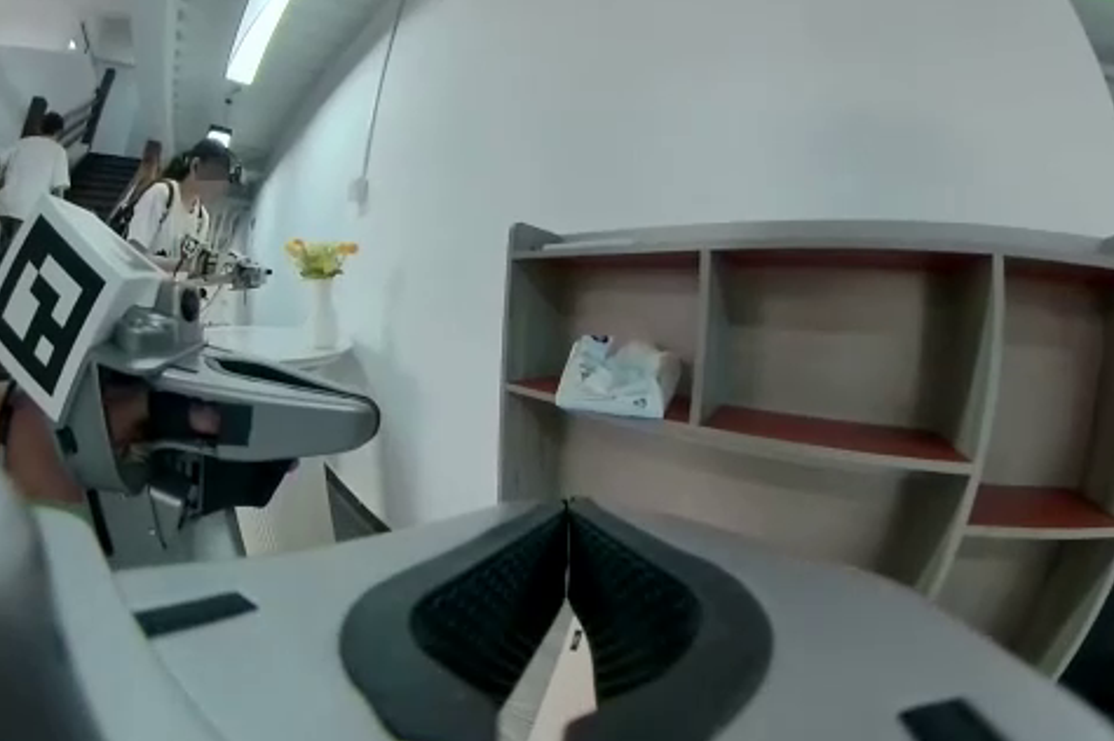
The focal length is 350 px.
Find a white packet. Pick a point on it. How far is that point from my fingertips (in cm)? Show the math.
Where the fingertips would meet: at (553, 493), depth ≈ 10.7 cm
White packet: at (615, 376), depth ≈ 45.4 cm
Ahead = object depth - fingertip depth = 45.4 - 10.7 = 34.7 cm
Right of the fingertips ≈ 5.9 cm
Down from the fingertips ≈ 1.1 cm
Distance = √(ahead² + right² + down²) = √(34.7² + 5.9² + 1.1²) = 35.2 cm
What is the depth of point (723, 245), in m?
0.374
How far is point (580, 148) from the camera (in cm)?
64.3
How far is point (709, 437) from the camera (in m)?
0.379
